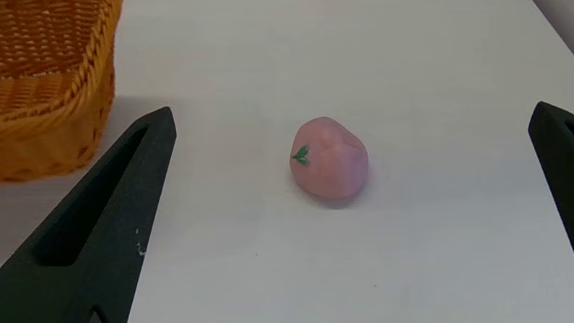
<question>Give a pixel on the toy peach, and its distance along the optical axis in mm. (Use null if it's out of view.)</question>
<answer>(328, 159), 307 mm</answer>
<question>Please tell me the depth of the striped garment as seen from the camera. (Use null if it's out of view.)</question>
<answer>null</answer>
